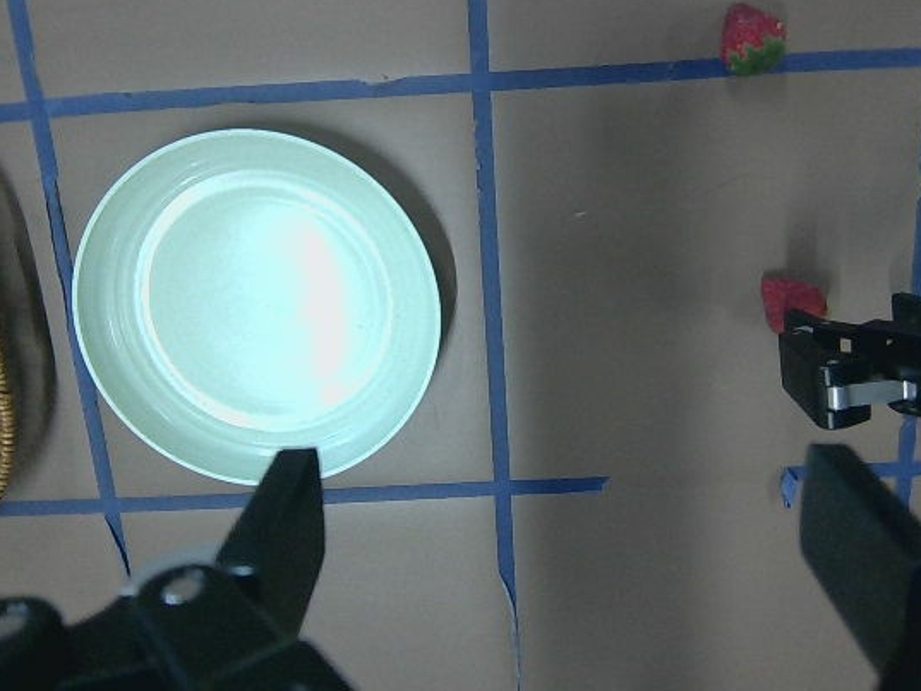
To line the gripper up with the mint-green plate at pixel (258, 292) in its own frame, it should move 15.4 centimetres left and 3.0 centimetres down.
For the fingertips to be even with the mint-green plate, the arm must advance 28.4 centimetres.
